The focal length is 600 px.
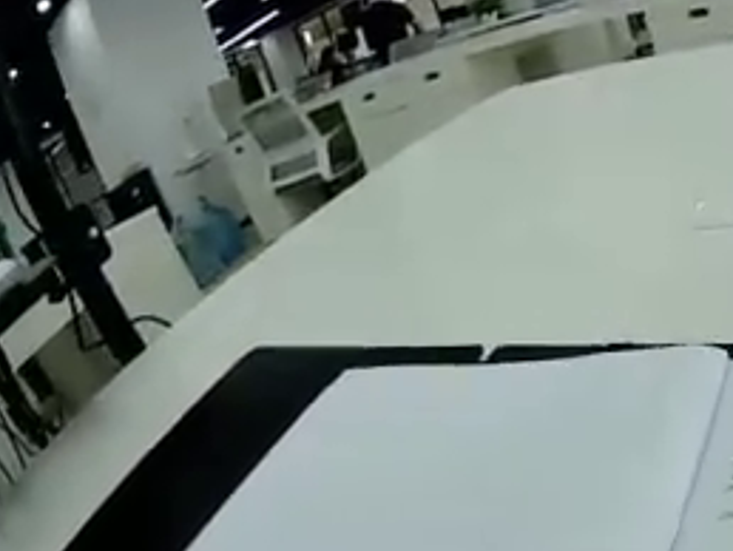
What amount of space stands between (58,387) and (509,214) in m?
1.744

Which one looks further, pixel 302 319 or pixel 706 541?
pixel 302 319

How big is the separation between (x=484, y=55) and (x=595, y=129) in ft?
6.995

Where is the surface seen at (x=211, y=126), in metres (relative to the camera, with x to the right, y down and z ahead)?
(-1.102, -0.996, 3.937)

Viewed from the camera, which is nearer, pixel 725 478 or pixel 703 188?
pixel 725 478

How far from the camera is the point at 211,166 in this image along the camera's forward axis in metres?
4.225

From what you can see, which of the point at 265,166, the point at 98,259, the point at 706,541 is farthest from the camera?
the point at 265,166

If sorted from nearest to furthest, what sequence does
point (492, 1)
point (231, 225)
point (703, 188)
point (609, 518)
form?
point (609, 518)
point (703, 188)
point (231, 225)
point (492, 1)

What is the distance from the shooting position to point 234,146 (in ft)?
11.561

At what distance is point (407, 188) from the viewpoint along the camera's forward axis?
587 mm

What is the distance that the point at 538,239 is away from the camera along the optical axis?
333 millimetres

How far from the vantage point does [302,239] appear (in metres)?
0.589

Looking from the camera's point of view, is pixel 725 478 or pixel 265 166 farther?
pixel 265 166

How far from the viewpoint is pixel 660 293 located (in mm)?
227

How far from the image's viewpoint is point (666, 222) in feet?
0.931

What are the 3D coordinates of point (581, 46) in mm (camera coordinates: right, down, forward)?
(1147, -1346, 3128)

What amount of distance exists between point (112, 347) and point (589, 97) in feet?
1.949

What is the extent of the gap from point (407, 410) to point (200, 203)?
14.510ft

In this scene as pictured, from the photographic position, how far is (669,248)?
0.257 meters

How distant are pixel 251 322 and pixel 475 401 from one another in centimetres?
25.6

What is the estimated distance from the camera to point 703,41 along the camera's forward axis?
1729 mm

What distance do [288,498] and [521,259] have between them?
0.178 meters

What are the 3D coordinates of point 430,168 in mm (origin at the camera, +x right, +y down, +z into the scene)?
(64, -112, 627)
